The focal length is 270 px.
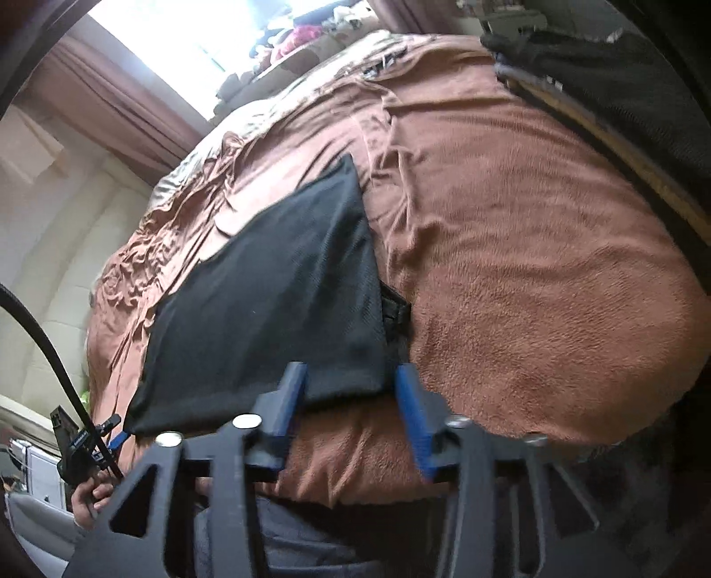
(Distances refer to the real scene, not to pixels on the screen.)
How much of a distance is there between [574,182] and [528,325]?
0.464 ft

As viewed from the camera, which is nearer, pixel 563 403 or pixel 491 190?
pixel 563 403

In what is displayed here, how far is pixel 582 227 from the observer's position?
14.5 cm

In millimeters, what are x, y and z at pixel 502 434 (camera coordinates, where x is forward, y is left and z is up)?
(122, -83, -75)

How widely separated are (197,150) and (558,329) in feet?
4.808

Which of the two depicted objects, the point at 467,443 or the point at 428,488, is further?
the point at 428,488

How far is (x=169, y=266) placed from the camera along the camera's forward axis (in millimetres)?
664

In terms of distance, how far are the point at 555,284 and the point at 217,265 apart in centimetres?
40.6

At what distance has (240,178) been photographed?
595 millimetres

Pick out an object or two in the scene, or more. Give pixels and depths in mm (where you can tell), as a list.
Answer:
- brown blanket [533,267]: 157 mm
- cable [49,348]

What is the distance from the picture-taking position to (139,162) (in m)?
1.229

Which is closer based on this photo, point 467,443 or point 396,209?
point 467,443

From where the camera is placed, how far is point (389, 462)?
0.141 metres

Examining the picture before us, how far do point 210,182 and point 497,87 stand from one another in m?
0.753

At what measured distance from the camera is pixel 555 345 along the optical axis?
0.129 metres

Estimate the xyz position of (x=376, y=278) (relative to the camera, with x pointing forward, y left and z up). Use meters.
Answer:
(0.207, -0.017, 0.016)

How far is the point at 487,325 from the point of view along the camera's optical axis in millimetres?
159

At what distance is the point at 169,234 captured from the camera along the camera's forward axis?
750mm
